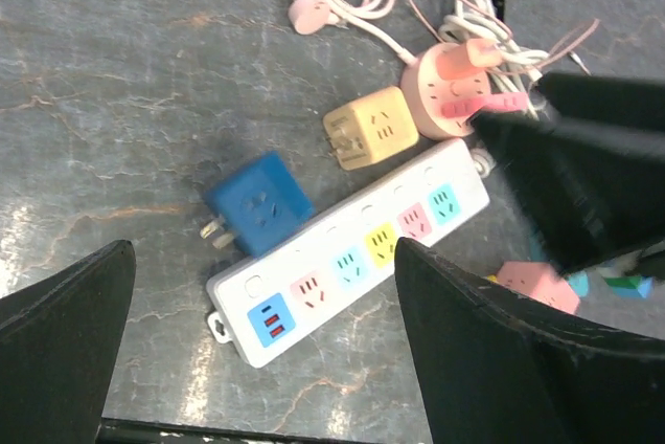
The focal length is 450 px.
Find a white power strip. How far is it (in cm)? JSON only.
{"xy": [281, 292], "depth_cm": 37.0}
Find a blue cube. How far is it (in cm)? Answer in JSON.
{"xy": [262, 205], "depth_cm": 33.4}
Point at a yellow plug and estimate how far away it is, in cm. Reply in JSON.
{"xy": [370, 127], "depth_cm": 38.7}
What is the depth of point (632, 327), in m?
0.595
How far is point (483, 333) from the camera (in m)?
0.088
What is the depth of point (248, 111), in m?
0.407
